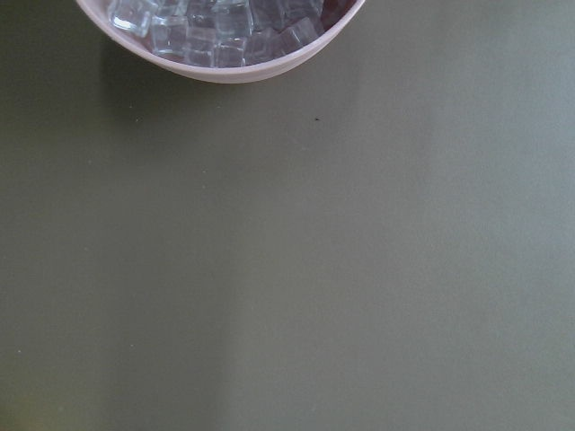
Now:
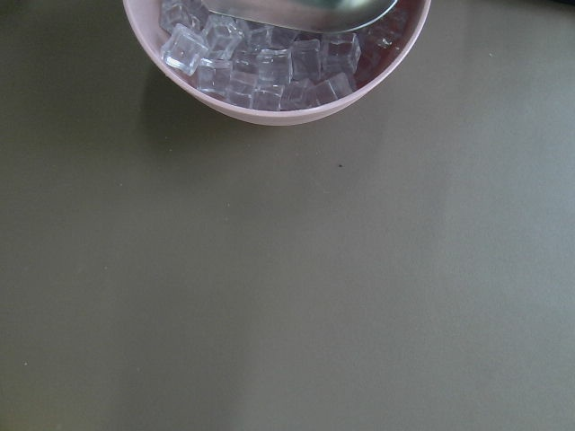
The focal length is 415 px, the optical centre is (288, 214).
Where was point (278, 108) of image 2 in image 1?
[243, 63]
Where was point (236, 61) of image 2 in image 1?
[192, 16]
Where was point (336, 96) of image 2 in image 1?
[301, 43]
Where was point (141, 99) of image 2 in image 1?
[99, 68]
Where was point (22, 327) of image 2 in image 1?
[11, 316]
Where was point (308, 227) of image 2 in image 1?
[289, 187]
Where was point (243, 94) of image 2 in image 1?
[203, 52]
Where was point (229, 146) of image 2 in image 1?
[198, 110]
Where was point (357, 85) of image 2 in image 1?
[324, 29]
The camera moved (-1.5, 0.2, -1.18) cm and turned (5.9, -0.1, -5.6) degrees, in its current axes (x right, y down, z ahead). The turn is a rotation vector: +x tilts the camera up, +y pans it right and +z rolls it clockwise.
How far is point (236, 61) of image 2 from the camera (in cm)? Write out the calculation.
In image 1: (192, 16)
Lens distortion: small
Without the rotation = (192, 16) rotated by (-5.9, 0.1, 5.6) degrees = (214, 58)
Shift in x = 214 − 236 = -22 px
Pixels from centre = 214 − 288 = -74 px
Depth = (focal length × move right − pixels from centre × move ahead) / shift = (415 × (-1.5) − (-74) × (-1.18)) / (-22) = (-622.5 − 87.32) / (-22) = -709.82 / (-22) = 32.3 cm
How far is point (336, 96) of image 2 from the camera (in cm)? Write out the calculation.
In image 1: (301, 43)
Lens distortion: small
Without the rotation = (301, 43) rotated by (-5.9, 0.1, 5.6) degrees = (315, 93)
Shift in x = 315 − 336 = -21 px
Pixels from centre = 315 − 288 = 27 px
Depth = (focal length × move right − pixels from centre × move ahead) / shift = (415 × (-1.5) − 27 × (-1.18)) / (-21) = (-622.5 − (-31.86)) / (-21) = -590.64 / (-21) = 28.1 cm
